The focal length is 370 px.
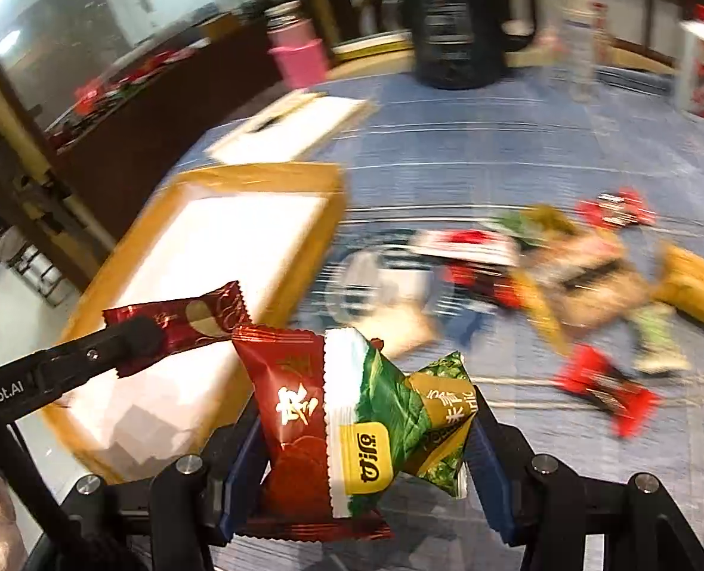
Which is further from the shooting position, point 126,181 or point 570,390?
point 126,181

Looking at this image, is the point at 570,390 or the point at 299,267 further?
the point at 299,267

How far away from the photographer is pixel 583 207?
0.848 feet

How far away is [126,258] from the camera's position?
35.7 cm

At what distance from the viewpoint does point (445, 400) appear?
0.094m

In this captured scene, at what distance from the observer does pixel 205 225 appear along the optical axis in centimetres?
38.3

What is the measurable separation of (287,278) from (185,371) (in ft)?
0.376

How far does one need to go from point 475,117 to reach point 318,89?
0.290m

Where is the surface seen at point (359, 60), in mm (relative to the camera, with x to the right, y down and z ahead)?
(12, -486, 689)

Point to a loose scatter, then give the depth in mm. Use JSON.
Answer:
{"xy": [568, 275], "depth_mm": 215}

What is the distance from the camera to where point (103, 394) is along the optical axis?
28.0 centimetres

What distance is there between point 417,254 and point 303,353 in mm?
194

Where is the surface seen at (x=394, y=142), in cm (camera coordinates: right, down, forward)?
(4.6, -16.0, 39.0)

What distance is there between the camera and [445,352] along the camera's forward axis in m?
0.229

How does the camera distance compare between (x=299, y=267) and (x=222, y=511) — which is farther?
(x=299, y=267)

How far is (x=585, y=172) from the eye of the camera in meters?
0.292

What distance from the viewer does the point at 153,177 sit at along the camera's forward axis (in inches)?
46.99

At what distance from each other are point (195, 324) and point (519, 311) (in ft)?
0.660

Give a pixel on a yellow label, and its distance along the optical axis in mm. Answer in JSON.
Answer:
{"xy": [368, 458], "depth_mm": 84}
